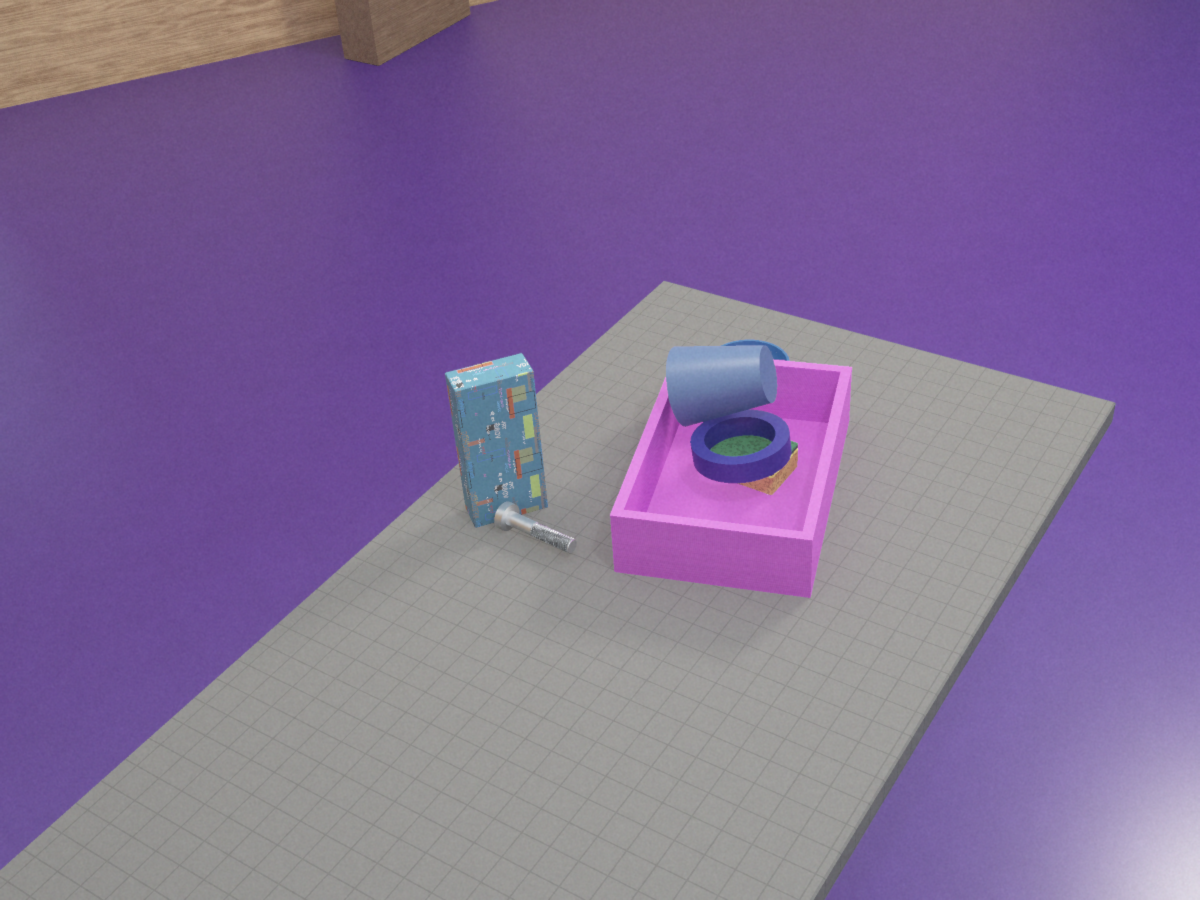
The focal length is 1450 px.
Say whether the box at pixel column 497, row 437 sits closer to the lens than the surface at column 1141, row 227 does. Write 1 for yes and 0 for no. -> 1
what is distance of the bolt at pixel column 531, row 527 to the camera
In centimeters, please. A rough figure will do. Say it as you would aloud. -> one hundred fifty centimetres
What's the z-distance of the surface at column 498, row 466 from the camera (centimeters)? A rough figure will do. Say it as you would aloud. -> one hundred fifty-one centimetres
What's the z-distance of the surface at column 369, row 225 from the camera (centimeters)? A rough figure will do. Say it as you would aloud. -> three hundred forty-five centimetres
